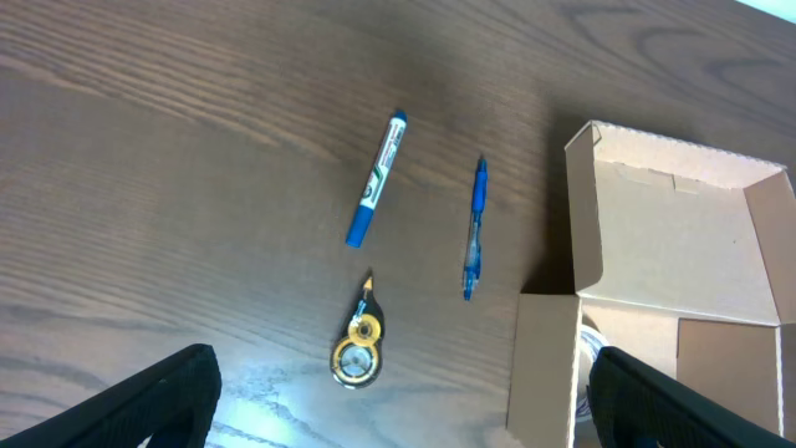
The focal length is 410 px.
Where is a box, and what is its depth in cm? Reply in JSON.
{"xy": [684, 205], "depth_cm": 34.9}
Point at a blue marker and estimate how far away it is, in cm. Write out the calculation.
Location: (377, 179)
Opposite edges: (352, 245), (402, 111)
Apparent span = sqrt((402 - 352)^2 + (245 - 111)^2) = 143 px
Actual span: about 14.1 cm
Depth = focal length * actual span / apparent span = 410 * 14.1 / 143 = 40.4 cm
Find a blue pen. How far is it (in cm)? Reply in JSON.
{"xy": [470, 275], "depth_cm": 39.6}
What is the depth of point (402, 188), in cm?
39.9
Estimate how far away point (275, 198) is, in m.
0.377
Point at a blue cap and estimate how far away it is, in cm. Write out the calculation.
Location: (363, 217)
Opposite edges: (351, 246), (367, 207)
Apparent span = sqrt((367 - 351)^2 + (246 - 207)^2) = 42 px
Actual span: about 3.9 cm
Depth = focal length * actual span / apparent span = 410 * 3.9 / 42 = 38.1 cm
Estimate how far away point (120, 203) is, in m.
0.353
